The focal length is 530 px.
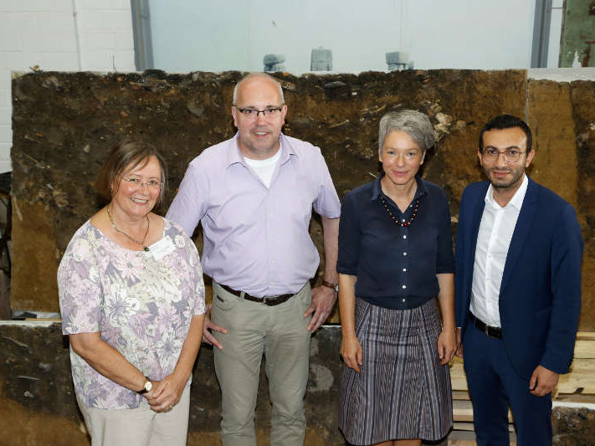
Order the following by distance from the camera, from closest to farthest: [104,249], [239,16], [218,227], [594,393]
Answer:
[104,249] → [218,227] → [594,393] → [239,16]

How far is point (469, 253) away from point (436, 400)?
1.78 feet

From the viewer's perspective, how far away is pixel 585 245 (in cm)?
262

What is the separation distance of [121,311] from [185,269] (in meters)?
0.24

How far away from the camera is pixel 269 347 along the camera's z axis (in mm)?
2106

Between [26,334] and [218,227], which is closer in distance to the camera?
[218,227]

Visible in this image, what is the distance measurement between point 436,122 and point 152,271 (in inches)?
63.6

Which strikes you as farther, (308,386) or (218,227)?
(308,386)

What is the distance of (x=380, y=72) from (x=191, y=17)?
86.6 inches

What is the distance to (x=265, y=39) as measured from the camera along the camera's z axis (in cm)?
422

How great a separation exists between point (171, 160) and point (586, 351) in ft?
7.26

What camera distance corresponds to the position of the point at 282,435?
7.04 ft

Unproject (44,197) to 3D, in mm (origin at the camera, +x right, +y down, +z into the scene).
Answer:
(-1309, -134, 2748)

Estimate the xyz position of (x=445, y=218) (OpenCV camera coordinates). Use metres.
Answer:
(0.53, -0.01, 1.90)

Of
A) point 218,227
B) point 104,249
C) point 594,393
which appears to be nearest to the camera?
point 104,249

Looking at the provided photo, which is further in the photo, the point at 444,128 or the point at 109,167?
the point at 444,128

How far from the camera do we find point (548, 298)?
176 cm

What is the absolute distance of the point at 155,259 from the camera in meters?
1.66

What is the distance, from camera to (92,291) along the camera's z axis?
5.08 feet

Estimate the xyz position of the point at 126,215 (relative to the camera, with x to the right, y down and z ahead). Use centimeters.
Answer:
(-54, -2, 167)

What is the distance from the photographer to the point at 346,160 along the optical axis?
2.68 metres

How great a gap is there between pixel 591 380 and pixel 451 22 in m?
2.80

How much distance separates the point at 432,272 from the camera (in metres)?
1.89
